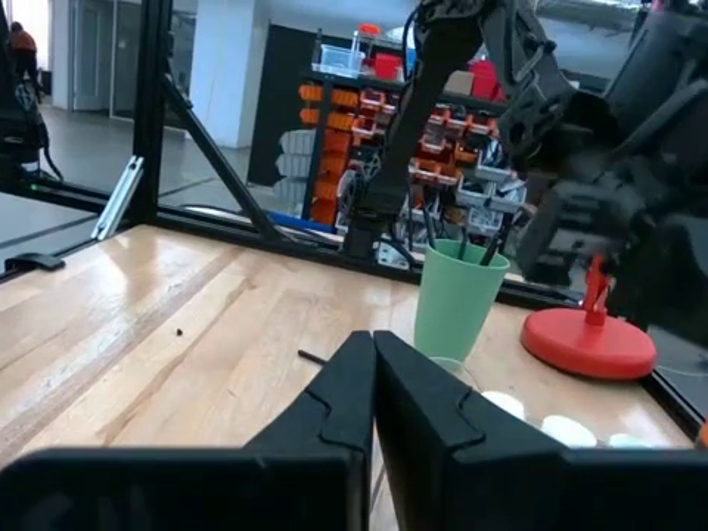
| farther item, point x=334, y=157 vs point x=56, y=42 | Point x=56, y=42 |
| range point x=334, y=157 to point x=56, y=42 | 387 cm |
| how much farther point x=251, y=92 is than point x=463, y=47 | 425 cm |
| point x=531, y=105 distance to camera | 37 cm |
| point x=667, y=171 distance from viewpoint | 27 cm |
